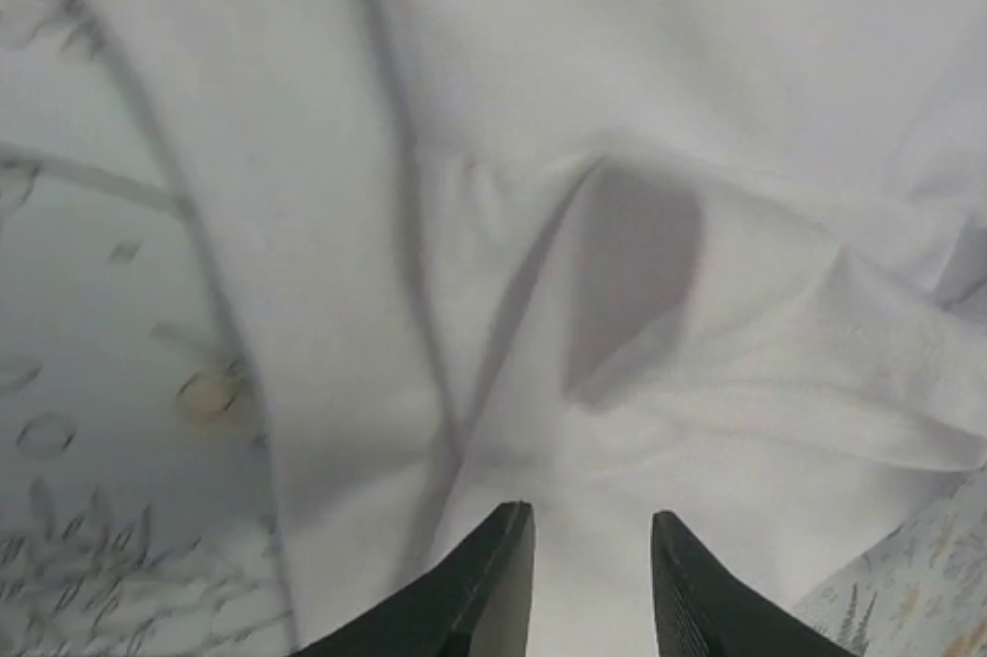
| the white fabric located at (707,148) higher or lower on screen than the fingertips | Higher. |
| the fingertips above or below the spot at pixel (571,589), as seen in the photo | Above. |
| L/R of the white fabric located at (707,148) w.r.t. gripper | Right. |
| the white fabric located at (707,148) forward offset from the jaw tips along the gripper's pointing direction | 8 centimeters. |
